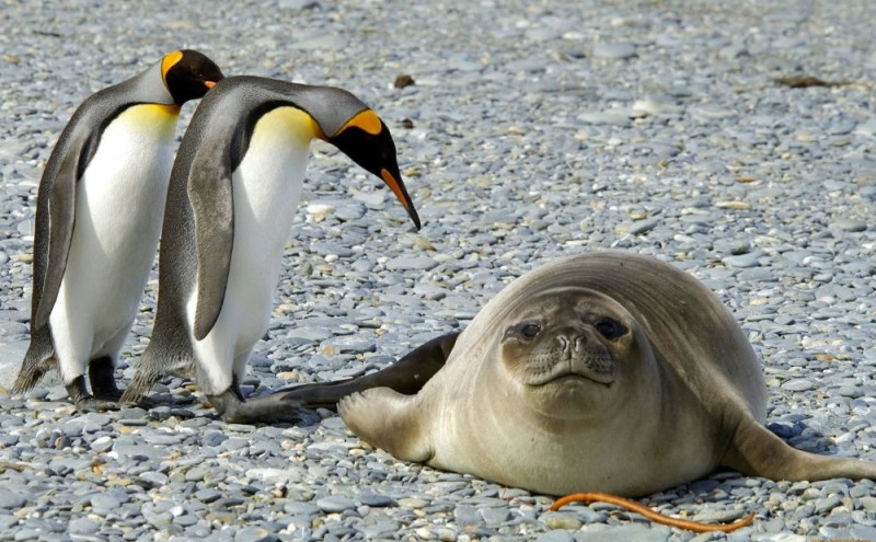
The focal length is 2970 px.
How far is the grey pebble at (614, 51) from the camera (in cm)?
2365.6
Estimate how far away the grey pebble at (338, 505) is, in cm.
798.4
